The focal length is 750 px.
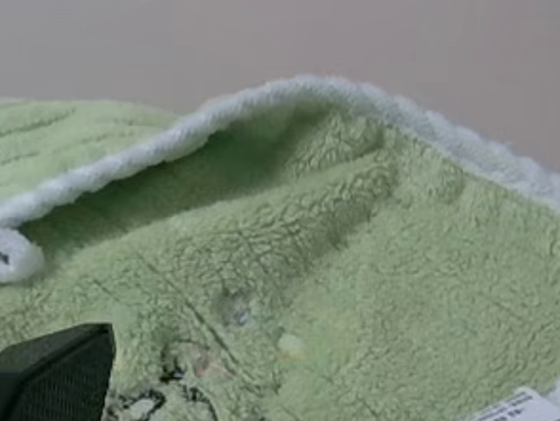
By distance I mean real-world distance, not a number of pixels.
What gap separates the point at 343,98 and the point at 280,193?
35mm

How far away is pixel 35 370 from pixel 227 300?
0.396 ft

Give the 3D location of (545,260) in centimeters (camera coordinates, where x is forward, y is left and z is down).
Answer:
(19.7, -7.0, 1.3)

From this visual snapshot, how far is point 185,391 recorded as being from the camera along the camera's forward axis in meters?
0.181

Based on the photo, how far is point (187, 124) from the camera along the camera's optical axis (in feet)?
0.707

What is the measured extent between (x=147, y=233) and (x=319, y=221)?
4.7 centimetres

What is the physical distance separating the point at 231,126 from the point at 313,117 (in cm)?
2.5

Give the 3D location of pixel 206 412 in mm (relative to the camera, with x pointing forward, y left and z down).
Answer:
(178, 18, 49)

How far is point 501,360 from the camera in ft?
0.592

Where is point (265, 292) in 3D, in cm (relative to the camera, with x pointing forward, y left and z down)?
(19.8, 0.4, 2.2)

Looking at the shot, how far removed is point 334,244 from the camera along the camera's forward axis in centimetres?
20.9

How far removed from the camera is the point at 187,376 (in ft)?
0.603

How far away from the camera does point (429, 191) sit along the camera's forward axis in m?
0.218

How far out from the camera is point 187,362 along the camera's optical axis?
18.6 cm

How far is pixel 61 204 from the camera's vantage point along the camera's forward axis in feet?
0.711

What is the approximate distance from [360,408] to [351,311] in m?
0.028

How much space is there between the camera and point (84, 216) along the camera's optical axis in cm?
21.5

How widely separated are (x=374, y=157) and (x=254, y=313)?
0.206 feet
